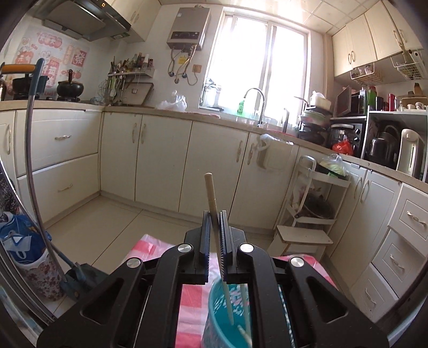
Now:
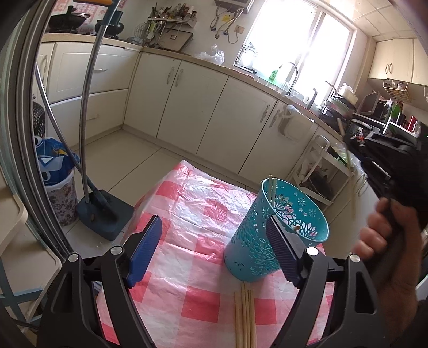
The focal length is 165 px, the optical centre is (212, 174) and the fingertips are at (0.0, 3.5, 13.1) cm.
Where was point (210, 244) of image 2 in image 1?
[181, 339]
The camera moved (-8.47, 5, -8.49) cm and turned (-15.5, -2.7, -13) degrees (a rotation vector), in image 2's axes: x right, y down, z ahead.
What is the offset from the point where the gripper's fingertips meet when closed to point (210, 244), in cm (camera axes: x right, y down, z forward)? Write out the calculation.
In image 1: (181, 339)
Lens distortion: too large to triangulate
Estimated depth ≈ 29.7 cm
Right of the camera ≈ -0.4 cm
Down from the camera ≈ 13.5 cm
Offset = (right, down, depth) − fingertips = (-0.4, 13.5, 29.7) − (0.0, 3.5, 13.1) = (-0.4, 10.0, 16.6) cm
Between the fingers? no
